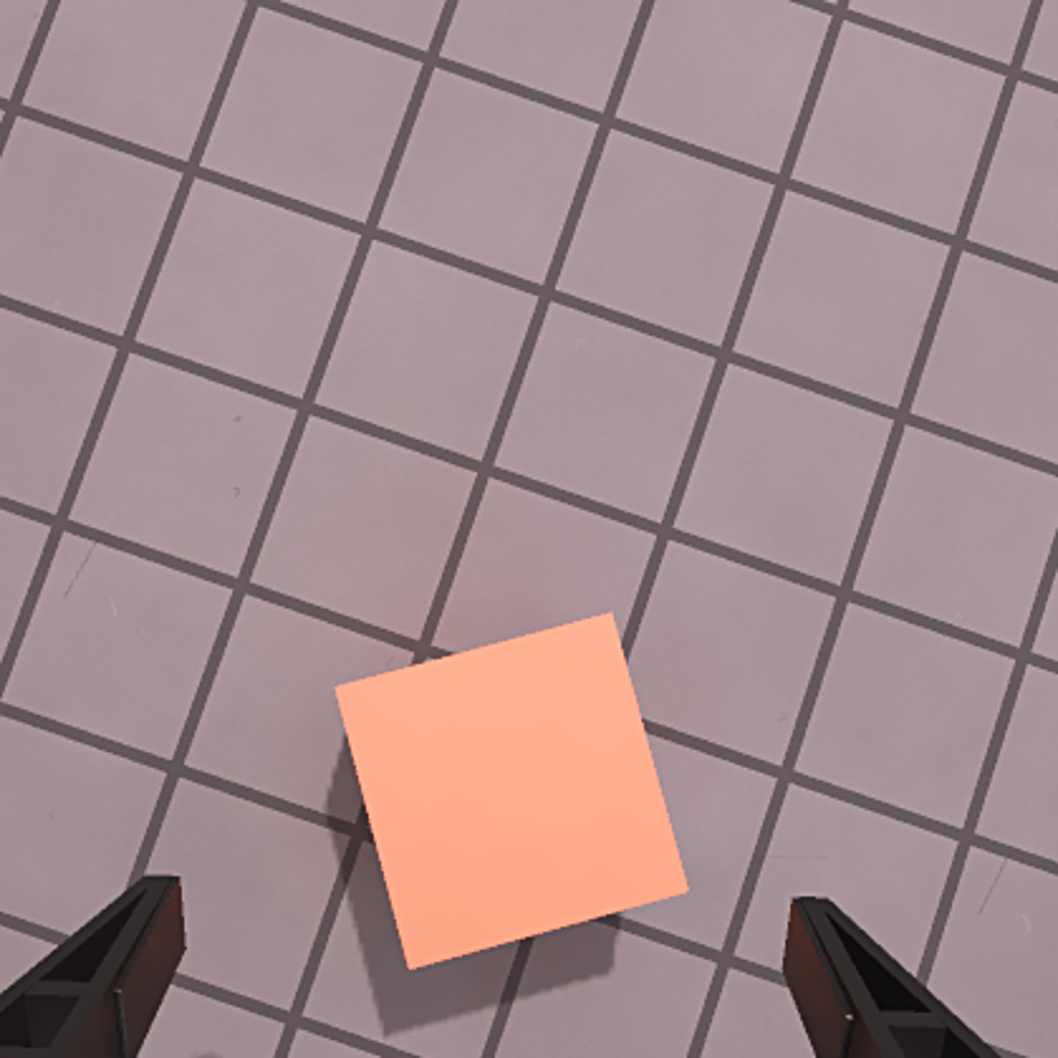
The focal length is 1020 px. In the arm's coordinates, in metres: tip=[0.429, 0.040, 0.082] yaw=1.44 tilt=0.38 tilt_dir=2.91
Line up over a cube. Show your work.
Cube: at (511, 791)
Where the gripper would land: (473, 847)
Offset right in the picture ≈ 0.007 m
Offset up in the picture ≈ 0.011 m
Picture right, in the arm's axes = (cos(yaw), sin(yaw)) = (cos(1.44), sin(1.44)) = (0.130, 0.991)
Picture up, in the arm's axes = (-sin(yaw), cos(yaw)) = (-0.991, 0.130)
Move = offset right * picture right + offset up * picture up = 0.007 * (0.130, 0.991) + 0.011 * (-0.991, 0.130) = (-0.010, 0.008) m
Target = tip + move = (0.429, 0.040) + (-0.010, 0.008) = (0.419, 0.048) m
Distance to move = sqrt((-0.010)^2 + 0.008^2) = 0.013 m
Lined up to begin with (within 0.02 m)? 0.013 < 0.02, so yes
